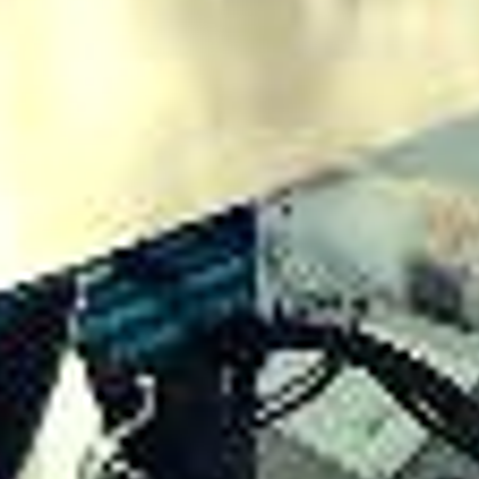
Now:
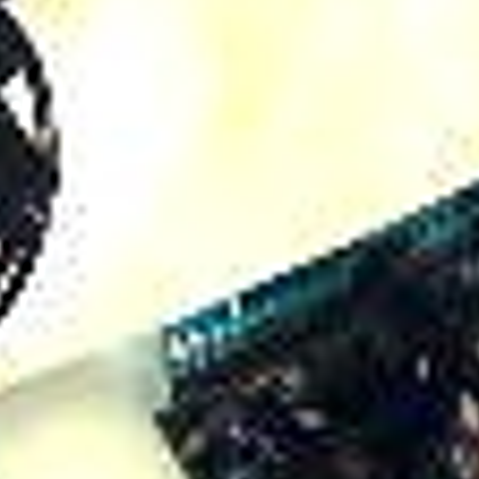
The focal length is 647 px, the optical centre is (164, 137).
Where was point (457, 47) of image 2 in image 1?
[2, 115]
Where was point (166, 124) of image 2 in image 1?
out of view
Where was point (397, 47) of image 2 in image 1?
out of view
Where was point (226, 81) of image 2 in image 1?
out of view
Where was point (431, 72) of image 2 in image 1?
out of view
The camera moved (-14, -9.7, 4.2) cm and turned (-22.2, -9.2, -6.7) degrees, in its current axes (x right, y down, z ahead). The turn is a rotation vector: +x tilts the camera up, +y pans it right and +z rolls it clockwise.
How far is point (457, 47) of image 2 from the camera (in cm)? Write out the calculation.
Same point in image 1: (2, 115)
Lens distortion: too large to triangulate
Estimated depth ≈ 24.7 cm
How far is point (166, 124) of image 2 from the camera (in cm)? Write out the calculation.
Same point in image 1: out of view, so can't triangulate
Estimated depth ≈ 19.9 cm
